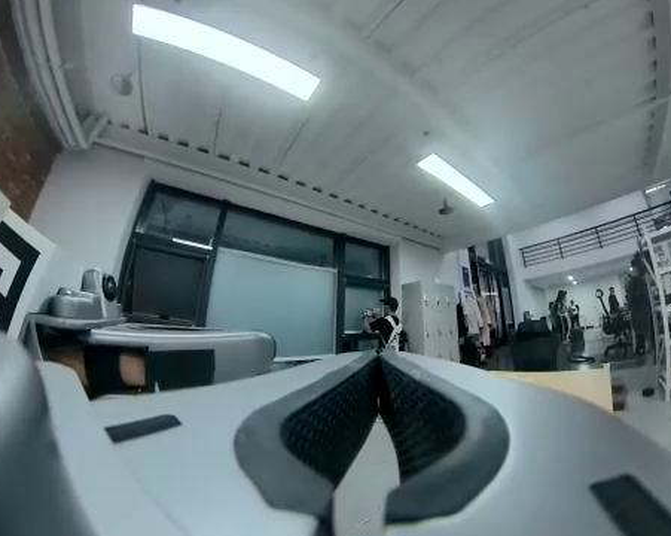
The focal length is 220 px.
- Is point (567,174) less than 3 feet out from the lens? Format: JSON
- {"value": false}
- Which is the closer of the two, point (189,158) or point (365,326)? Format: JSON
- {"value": "point (189,158)"}
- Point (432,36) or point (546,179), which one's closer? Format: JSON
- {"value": "point (432,36)"}
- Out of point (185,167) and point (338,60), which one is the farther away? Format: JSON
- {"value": "point (185,167)"}
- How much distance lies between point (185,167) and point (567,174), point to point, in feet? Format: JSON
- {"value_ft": 14.7}
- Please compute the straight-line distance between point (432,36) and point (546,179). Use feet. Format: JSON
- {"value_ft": 7.6}
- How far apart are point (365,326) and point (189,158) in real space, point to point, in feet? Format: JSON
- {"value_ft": 10.0}
